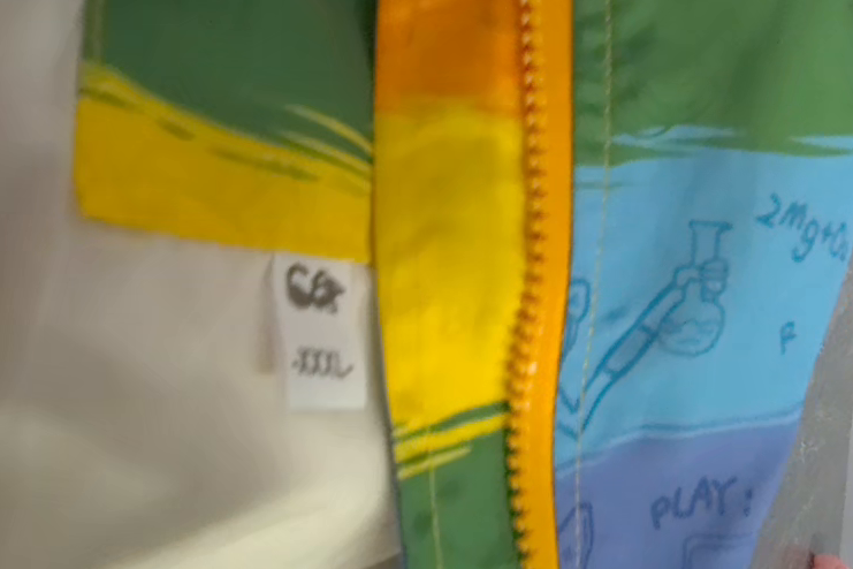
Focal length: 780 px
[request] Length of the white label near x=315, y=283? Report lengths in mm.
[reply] 21
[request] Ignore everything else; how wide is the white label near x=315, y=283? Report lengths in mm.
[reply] 14
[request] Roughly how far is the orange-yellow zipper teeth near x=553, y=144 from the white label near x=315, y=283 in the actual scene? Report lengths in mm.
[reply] 40
